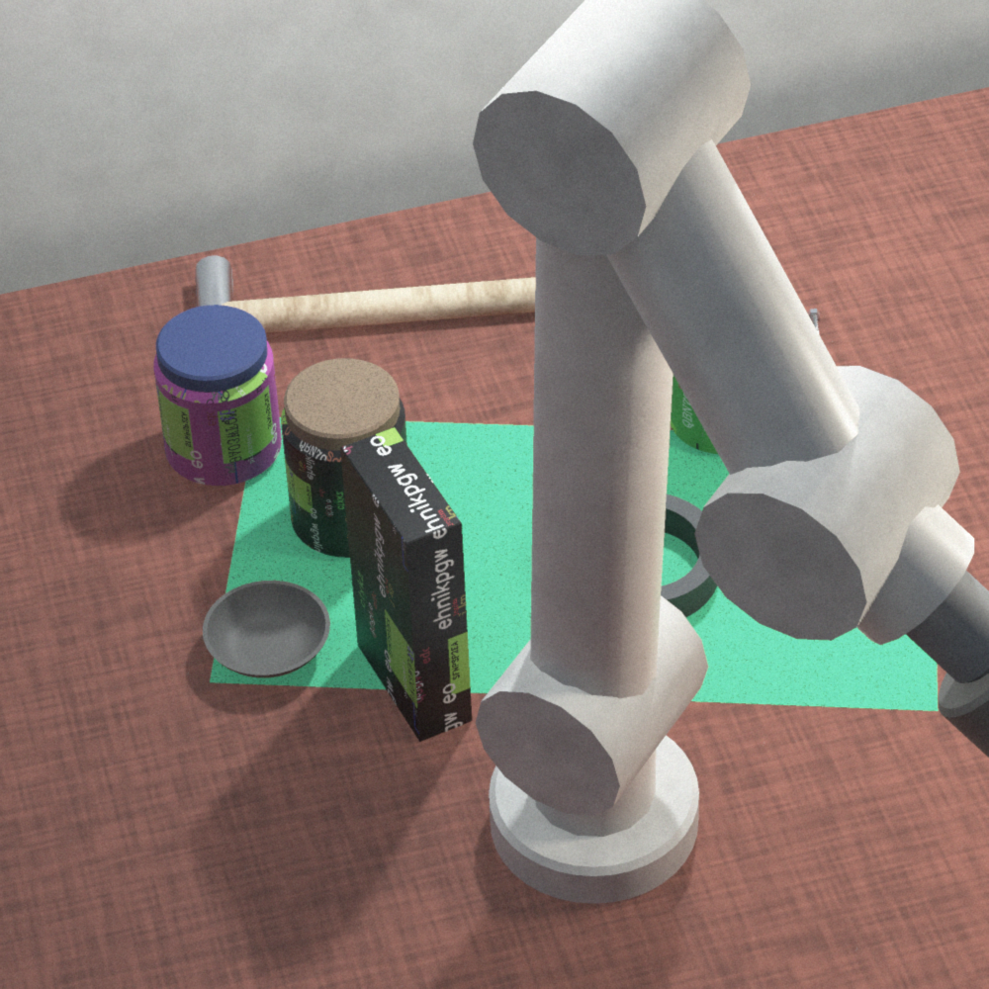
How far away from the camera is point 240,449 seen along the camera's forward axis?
7.574 ft

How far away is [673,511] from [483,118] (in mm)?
645

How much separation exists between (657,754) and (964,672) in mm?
375

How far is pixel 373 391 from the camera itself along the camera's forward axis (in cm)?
222.9

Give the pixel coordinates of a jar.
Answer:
(316, 437)

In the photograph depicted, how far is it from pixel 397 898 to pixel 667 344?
0.510 m

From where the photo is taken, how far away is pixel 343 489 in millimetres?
2230

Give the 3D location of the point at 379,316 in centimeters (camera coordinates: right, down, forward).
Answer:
(-8.3, -12.7, 243.1)

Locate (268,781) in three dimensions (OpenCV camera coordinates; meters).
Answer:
(-0.143, 0.182, 2.151)

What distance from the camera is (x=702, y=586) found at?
223.1cm

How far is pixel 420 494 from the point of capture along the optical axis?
2066 millimetres

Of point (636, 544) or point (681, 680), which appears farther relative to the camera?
point (681, 680)

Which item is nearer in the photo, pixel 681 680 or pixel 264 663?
pixel 681 680

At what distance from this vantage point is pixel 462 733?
217.4 cm

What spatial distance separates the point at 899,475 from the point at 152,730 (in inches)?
25.30

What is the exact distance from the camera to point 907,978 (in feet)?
6.659

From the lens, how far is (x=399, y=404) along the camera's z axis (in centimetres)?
222.9

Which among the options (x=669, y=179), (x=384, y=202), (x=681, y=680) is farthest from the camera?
(x=384, y=202)
